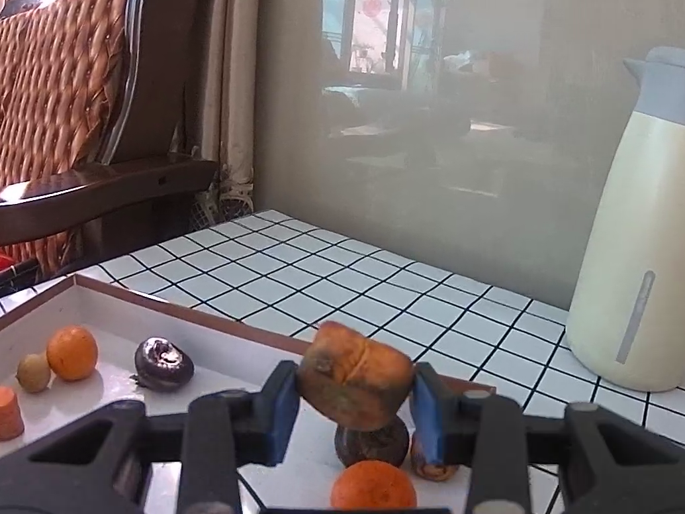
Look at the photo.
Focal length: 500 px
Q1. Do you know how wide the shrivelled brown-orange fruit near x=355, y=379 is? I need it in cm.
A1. Roughly 2.9 cm.

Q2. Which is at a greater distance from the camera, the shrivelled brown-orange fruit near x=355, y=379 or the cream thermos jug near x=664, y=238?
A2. The cream thermos jug is more distant.

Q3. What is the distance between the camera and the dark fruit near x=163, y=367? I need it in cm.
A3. I'd say 30.0 cm.

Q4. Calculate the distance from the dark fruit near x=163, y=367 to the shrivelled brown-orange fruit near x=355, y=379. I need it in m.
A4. I'd say 0.218 m.

